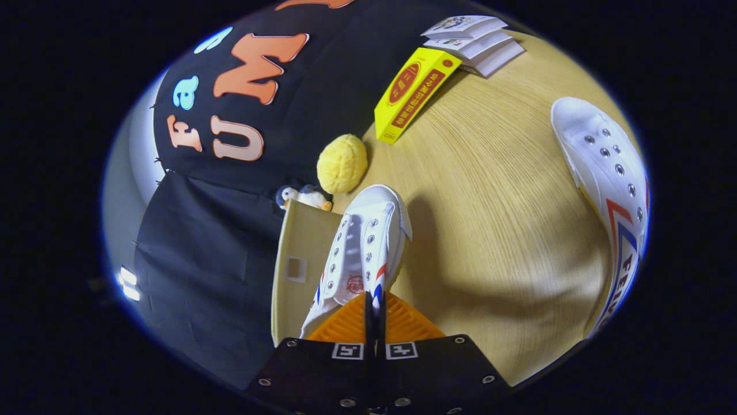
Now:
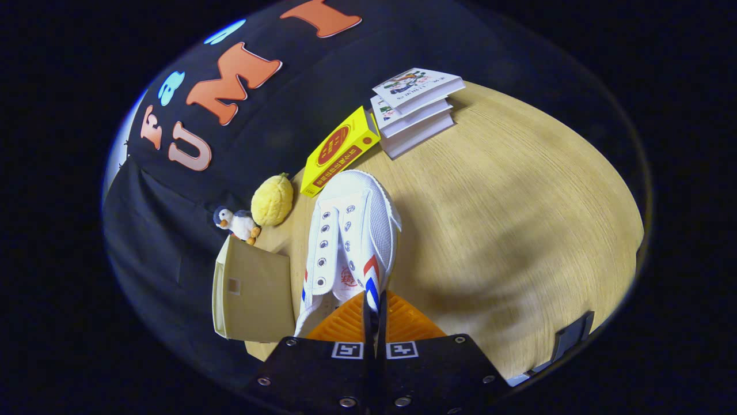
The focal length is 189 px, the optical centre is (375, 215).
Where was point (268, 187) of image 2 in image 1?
[334, 144]
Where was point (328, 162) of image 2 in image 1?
[404, 97]
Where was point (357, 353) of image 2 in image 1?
on the gripper
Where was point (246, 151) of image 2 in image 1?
[300, 124]
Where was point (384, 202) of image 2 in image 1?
moved
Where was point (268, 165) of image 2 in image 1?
[329, 134]
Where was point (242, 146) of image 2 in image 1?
[294, 120]
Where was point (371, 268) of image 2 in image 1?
moved
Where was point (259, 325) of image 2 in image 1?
hidden
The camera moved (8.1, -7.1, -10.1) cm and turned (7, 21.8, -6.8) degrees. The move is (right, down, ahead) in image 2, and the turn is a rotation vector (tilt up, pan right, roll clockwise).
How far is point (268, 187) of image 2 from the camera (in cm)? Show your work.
Same point in image 1: (334, 144)
Lens distortion: too large to triangulate
Estimated depth ≈ 49.0 cm
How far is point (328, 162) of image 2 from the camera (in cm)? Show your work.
Same point in image 1: (404, 97)
Lens distortion: too large to triangulate
Estimated depth ≈ 41.1 cm
